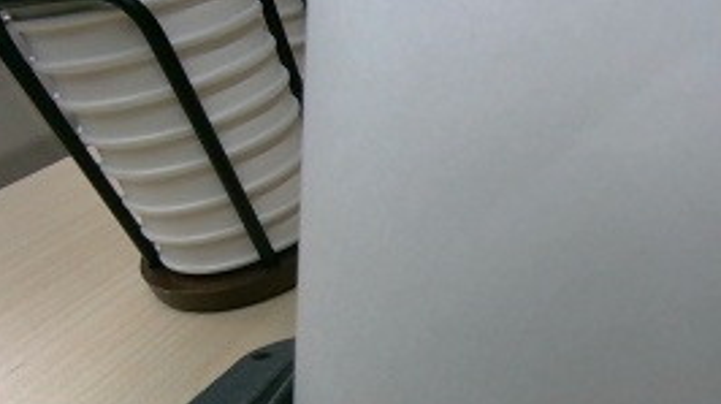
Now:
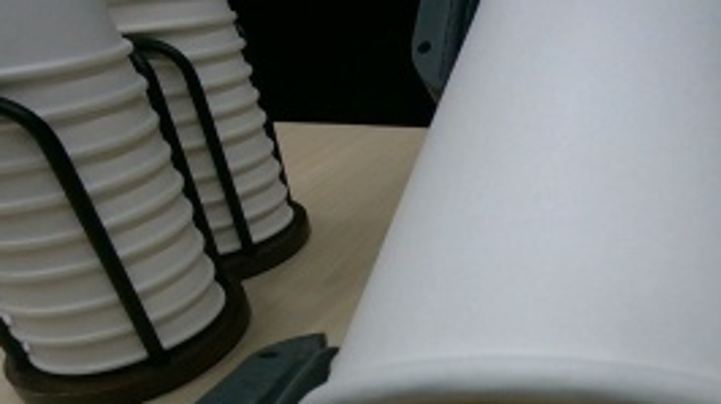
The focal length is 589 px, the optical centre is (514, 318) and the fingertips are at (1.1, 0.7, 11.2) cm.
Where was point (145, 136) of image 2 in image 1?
[246, 26]
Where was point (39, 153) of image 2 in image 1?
[144, 43]
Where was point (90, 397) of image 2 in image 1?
[210, 295]
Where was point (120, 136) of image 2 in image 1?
[222, 24]
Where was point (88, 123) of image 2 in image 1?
[190, 9]
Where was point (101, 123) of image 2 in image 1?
[203, 9]
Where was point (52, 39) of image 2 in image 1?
out of view
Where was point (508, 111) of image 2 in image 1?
out of view
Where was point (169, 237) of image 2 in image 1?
[275, 135]
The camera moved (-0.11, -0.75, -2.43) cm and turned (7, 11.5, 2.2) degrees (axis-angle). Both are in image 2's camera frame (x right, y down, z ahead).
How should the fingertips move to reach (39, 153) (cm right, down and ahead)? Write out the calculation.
In image 1: (144, 43)
Lens distortion: small
With the camera's turn undone = (144, 43) rotated by (-7, -11.5, -2.2) degrees = (-32, 107)
Parallax in x = -32 - 39 = -71 px
Pixels from centre = -32 - 514 = -546 px
Depth = (focal length × move right - pixels from centre × move ahead) / parallax = (589 × (-0.11) - (-546) × (-2.43)) / (-71) = (-64.79 - 1326.78) / (-71) = -1391.57 / (-71) = 19.6 cm
Right of the camera ≈ -16.0 cm
Down from the camera ≈ -5.6 cm
From the fingertips = (right, down, depth) - fingertips = (-16.0, -5.6, 19.6) - (1.1, 0.7, 11.2) = (-17.1, -6.3, 8.4) cm
Is that point where the fingertips would close? no
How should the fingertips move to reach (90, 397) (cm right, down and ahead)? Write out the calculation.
In image 1: (210, 295)
Lens distortion: small
With the camera's turn undone = (210, 295) rotated by (-7, -11.5, -2.2) degrees = (39, 385)
Parallax in x = 39 - 90 = -51 px
Pixels from centre = 39 - 514 = -475 px
Depth = (focal length × move right - pixels from centre × move ahead) / parallax = (589 × (-0.11) - (-475) × (-2.43)) / (-51) = (-64.79 - 1154.25) / (-51) = -1219.04 / (-51) = 23.9 cm
Right of the camera ≈ -17.4 cm
Down from the camera ≈ 3.2 cm
From the fingertips = (right, down, depth) - fingertips = (-17.4, 3.2, 23.9) - (1.1, 0.7, 11.2) = (-18.5, 2.5, 12.7) cm
Is that point where the fingertips would close? no
